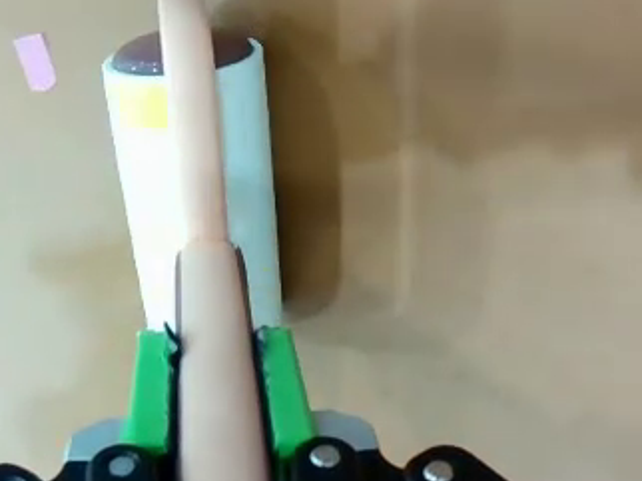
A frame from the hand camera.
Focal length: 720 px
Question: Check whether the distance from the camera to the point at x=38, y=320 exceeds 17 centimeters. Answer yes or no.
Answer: yes

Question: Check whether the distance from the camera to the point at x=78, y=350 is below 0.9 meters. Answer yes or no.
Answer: yes

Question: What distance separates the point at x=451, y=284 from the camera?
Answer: approx. 20.7 centimeters

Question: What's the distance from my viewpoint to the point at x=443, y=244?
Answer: approx. 20.3 centimeters

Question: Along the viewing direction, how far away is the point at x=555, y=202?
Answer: approx. 17.7 centimeters

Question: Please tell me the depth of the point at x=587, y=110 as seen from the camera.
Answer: approx. 16.1 centimeters

